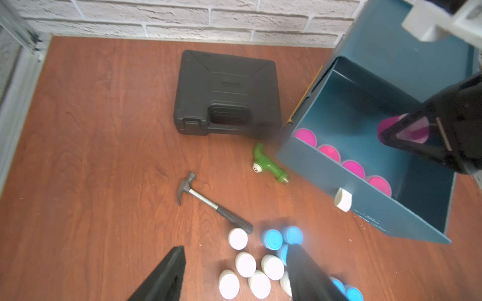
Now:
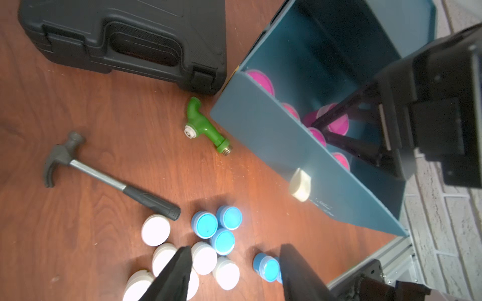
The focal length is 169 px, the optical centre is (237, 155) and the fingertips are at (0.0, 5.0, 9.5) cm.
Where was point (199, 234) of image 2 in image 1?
[269, 246]
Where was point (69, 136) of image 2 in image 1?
[188, 175]
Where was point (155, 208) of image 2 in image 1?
[236, 223]
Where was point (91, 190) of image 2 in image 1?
[198, 208]
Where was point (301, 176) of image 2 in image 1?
[342, 193]
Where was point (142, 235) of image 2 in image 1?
[229, 242]
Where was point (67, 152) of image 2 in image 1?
[188, 184]
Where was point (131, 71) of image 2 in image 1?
[219, 132]
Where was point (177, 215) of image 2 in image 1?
[250, 230]
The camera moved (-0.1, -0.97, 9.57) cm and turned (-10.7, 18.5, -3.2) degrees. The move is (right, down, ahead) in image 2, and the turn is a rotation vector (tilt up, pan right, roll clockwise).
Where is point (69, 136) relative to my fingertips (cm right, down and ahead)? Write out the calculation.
In image 1: (188, 175)
Lens distortion: small
With the camera's turn undone = (188, 175) rotated by (10.7, -18.5, 3.2) degrees = (120, 139)
Disparity in x = 120 - 69 = 51 px
Pixels from centre = 120 - 237 = -117 px
Depth = (focal length * move right - pixels from centre * move ahead) / disparity = (169 * (-0.1) - (-117) * 9.57) / 51 = (-16.9 - (-1119.69)) / 51 = 1102.79 / 51 = 21.6 cm
Right of the camera = (x - centre x) * depth / focal length = (69 - 237) * 21.6 / 169 = -21.5 cm
Down from the camera = (y - centre y) * depth / focal length = (136 - 155) * 21.6 / 169 = -2.4 cm
From the fingertips = (right, down, depth) - fingertips = (-21.5, -2.4, 21.6) - (0.0, 5.0, 9.5) = (-21.5, -7.4, 12.1) cm
Between the fingers? no
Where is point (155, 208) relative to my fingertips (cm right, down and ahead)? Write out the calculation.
In image 1: (236, 223)
Lens distortion: small
With the camera's turn undone = (236, 223) rotated by (10.7, -18.5, 3.2) degrees = (178, 189)
Disparity in x = 178 - 155 = 23 px
Pixels from centre = 178 - 237 = -59 px
Depth = (focal length * move right - pixels from centre * move ahead) / disparity = (169 * (-0.1) - (-59) * 9.57) / 23 = (-16.9 - (-564.63)) / 23 = 547.73 / 23 = 23.8 cm
Right of the camera ~ -11.5 cm
Down from the camera ~ 7.0 cm
From the fingertips = (right, down, depth) - fingertips = (-11.5, 7.0, 23.8) - (0.0, 5.0, 9.5) = (-11.5, 2.0, 14.3) cm
Between the fingers? no
